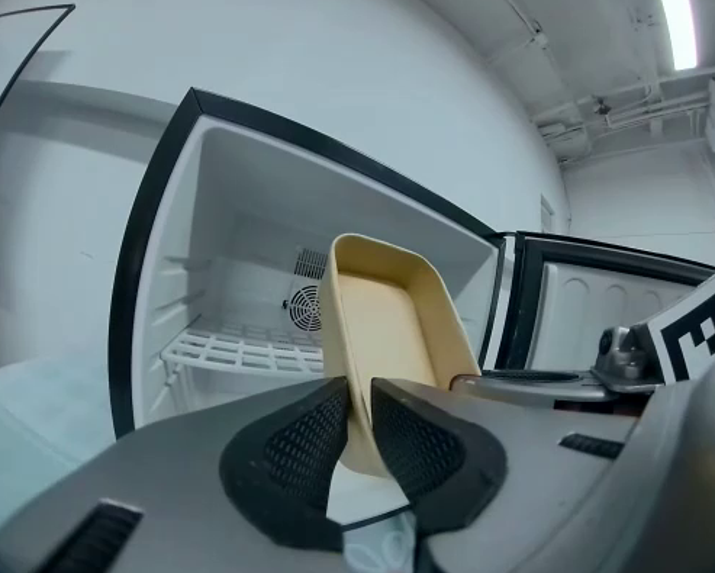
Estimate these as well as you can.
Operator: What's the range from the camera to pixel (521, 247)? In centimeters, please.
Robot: Around 24.5 cm
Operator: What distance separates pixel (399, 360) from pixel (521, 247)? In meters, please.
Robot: Around 0.229 m
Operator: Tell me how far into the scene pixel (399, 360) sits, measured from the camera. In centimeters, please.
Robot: Around 16.3 cm
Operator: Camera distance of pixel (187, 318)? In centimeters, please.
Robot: Around 22.3 cm
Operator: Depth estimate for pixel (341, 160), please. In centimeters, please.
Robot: Around 17.0 cm
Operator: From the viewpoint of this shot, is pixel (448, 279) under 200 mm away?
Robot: No
